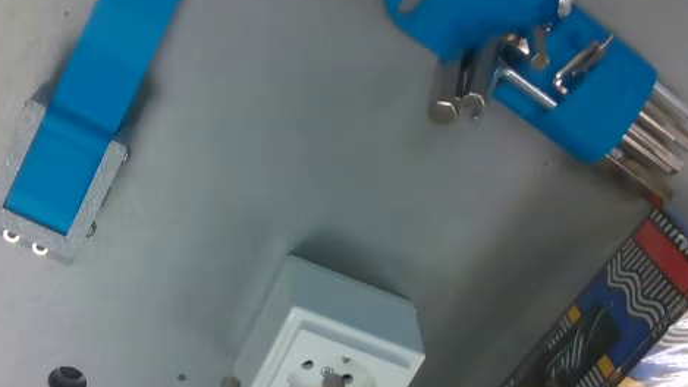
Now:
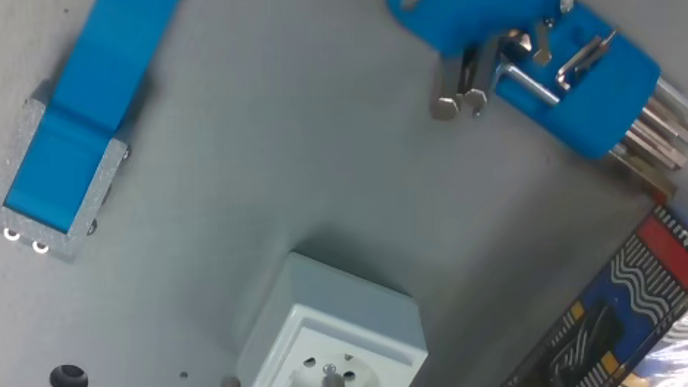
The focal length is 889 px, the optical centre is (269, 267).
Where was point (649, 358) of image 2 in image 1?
[644, 361]
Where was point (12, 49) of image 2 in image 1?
[12, 51]
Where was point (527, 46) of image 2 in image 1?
[525, 50]
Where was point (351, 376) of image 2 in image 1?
[349, 378]
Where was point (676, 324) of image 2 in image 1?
[672, 328]
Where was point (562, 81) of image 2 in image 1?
[560, 85]
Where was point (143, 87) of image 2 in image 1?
[142, 89]
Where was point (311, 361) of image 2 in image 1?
[309, 363]
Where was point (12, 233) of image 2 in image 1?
[11, 235]
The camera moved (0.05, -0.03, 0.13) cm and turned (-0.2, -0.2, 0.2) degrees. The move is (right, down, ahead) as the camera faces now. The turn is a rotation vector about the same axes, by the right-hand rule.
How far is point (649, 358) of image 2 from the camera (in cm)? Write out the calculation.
Same point in image 1: (644, 361)
Lens distortion: small
Without the rotation = (644, 361) rotated by (0.2, 0.2, -0.2) degrees = (648, 357)
Shift in x = 648 - 649 = -1 px, too small to triangulate
Estimated depth ≈ 34.6 cm
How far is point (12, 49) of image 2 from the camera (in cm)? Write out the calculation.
Same point in image 1: (12, 51)
Lens distortion: small
Without the rotation = (12, 51) rotated by (0.2, 0.2, -0.2) degrees = (14, 49)
Shift in x = 14 - 12 = 2 px, too small to triangulate
Estimated depth ≈ 34.8 cm
